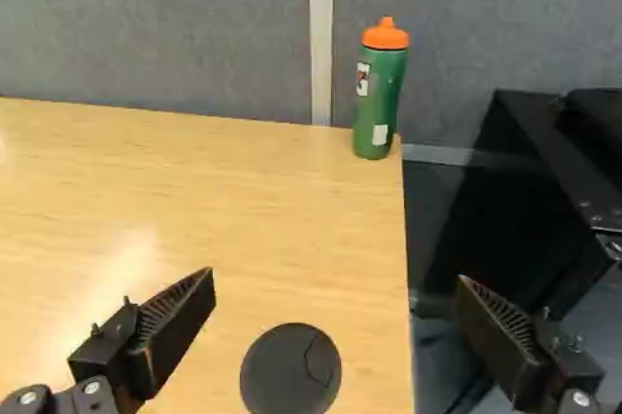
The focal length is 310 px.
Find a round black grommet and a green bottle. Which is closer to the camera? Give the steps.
Round black grommet: pixel (291, 376), depth ≈ 28.0 cm
Green bottle: pixel (380, 96), depth ≈ 48.9 cm
Compare the depths: 28.0 < 48.9
Closer: round black grommet
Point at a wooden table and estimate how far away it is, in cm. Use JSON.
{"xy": [168, 192], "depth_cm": 47.6}
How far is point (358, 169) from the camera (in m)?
0.54
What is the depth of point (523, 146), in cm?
44.6
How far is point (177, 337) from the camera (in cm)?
14.0
